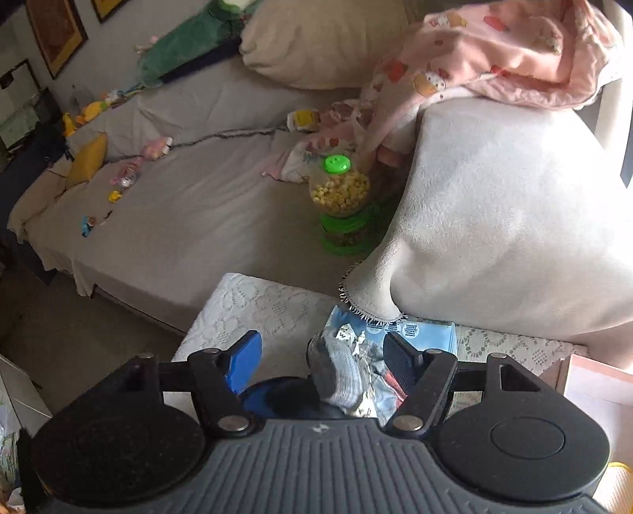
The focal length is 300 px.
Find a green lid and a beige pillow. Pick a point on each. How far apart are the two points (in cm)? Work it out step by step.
Green lid: pixel (335, 165), depth ≈ 35.7 cm
Beige pillow: pixel (302, 43), depth ≈ 55.5 cm
Difference across the image ≈ 41.2 cm
Depth difference = 55.5 - 35.7 = 19.8 cm
Distance = √(difference across the image² + depth difference²) = √(41.2² + 19.8²) = 45.7 cm
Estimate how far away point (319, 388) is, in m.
0.17
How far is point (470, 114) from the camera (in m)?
0.27
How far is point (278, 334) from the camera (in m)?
0.31
